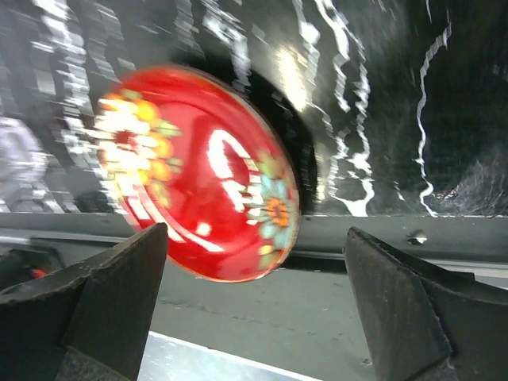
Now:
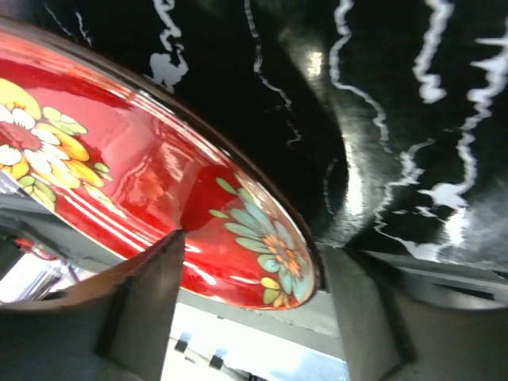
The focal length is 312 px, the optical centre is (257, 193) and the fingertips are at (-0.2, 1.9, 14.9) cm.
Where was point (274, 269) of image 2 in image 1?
[269, 235]
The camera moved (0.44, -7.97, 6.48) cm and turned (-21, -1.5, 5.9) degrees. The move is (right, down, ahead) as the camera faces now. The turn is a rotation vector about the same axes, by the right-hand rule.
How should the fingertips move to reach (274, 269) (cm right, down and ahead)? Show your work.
Same point in image 1: (269, 235)
Lens distortion: small
Without the rotation = (269, 235) rotated by (21, 1.5, -5.9) degrees = (276, 117)
Parallax in y = 117 - 269 = -152 px
Pixels from centre = 117 - 193 = -76 px
Depth = (focal length * move down - pixels from centre * move ahead) / parallax = (312 * (-7.97) - (-76) * 6.48) / (-152) = (-2486.64 - (-492.48)) / (-152) = -1994.16 / (-152) = 13.1 cm
Right of the camera = (x - centre x) * depth / focal length = (274 - 257) * 13.1 / 312 = 0.7 cm
Down from the camera = (y - centre y) * depth / focal length = (269 - 193) * 13.1 / 312 = 3.2 cm
From the fingertips = (right, down, depth) - fingertips = (0.7, 3.2, 13.1) - (-0.2, 1.9, 14.9) = (0.9, 1.3, -1.8) cm
If I closed now, would that point be between the fingertips? yes
